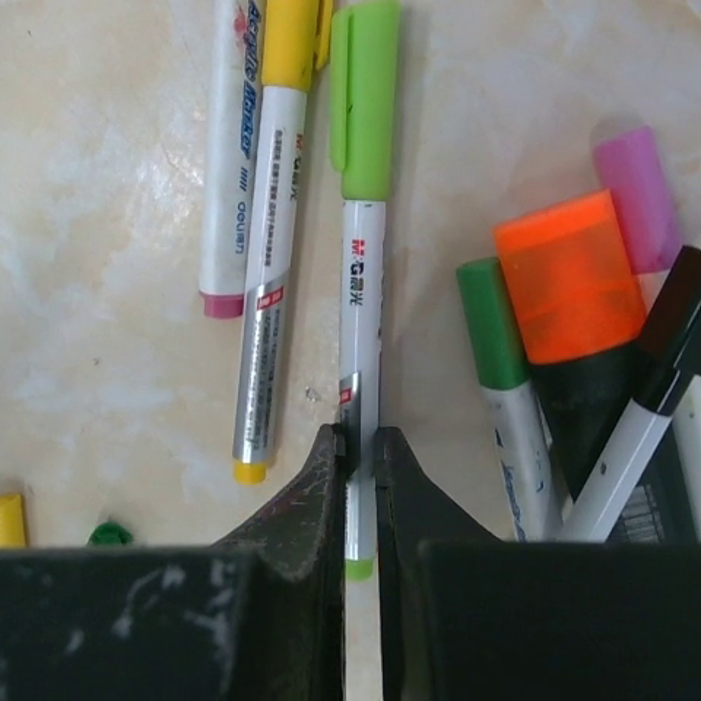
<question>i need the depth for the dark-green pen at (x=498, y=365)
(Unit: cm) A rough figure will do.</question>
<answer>About 13 centimeters.</answer>
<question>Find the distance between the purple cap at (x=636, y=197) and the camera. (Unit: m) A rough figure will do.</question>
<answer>I'd estimate 0.12 meters.</answer>
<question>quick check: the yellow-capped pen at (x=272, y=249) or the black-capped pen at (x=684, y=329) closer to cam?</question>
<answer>The black-capped pen sits closer.</answer>
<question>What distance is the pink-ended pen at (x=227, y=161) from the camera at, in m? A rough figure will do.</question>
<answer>Approximately 0.13 meters.</answer>
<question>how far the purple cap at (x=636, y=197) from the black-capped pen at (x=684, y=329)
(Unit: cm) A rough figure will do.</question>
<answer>About 3 centimeters, straight-line.</answer>
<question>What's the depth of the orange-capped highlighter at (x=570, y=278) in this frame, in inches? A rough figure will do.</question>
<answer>Roughly 5 inches.</answer>
